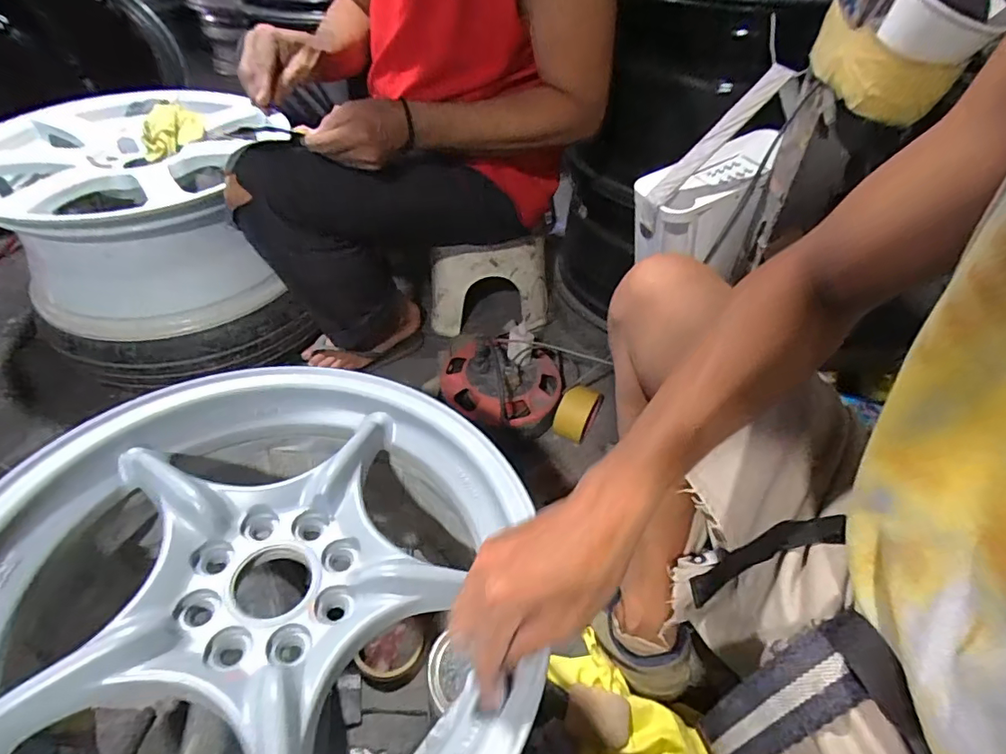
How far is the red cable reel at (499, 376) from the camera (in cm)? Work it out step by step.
Edge pixels: (437, 378), (564, 378)
Physical size ≈ 21.6 cm
Size in pixels = 564 − 437 = 127 px
Focal length ≈ 510 px
Depth = focal length × physical size ÷ size in pixels = 510 × 21.6 ÷ 127 = 86.7 cm
